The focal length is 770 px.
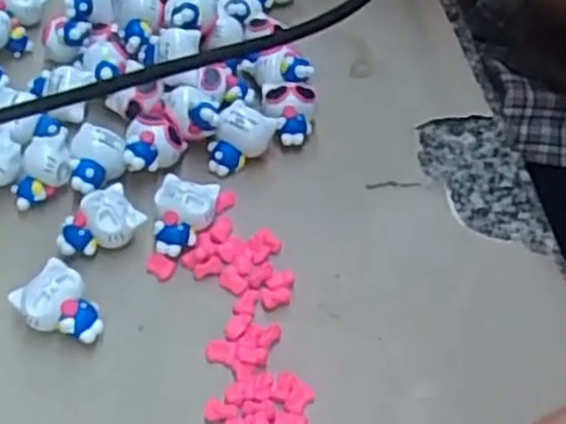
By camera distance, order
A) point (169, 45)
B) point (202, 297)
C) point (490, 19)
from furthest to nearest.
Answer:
point (490, 19) → point (169, 45) → point (202, 297)

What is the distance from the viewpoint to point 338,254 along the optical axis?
32.5 centimetres

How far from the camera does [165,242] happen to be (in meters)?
0.32

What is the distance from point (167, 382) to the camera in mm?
286

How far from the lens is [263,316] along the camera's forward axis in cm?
30.4

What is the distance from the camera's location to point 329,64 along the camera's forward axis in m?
0.40

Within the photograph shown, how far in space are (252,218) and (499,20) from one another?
264 millimetres

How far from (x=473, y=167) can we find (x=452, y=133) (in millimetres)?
23

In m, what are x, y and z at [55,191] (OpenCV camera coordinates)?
(-0.100, -0.009, 0.336)

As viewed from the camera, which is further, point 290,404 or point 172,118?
point 172,118

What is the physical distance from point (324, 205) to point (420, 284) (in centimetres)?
5.5

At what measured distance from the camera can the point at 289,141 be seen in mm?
360

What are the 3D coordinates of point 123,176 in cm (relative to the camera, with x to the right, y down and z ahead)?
(-7.1, -1.6, 34.3)

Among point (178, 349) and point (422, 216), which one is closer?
point (178, 349)

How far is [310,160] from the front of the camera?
362 millimetres

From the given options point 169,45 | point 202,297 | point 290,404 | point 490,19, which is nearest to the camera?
point 290,404

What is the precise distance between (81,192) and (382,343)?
142 mm

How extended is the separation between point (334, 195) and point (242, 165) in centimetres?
4.4

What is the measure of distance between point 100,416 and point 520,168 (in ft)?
0.72

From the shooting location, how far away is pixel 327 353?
0.978 feet

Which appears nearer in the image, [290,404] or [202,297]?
[290,404]

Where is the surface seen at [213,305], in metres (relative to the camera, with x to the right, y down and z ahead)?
(-0.028, 0.037, 0.309)

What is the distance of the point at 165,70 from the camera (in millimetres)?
279
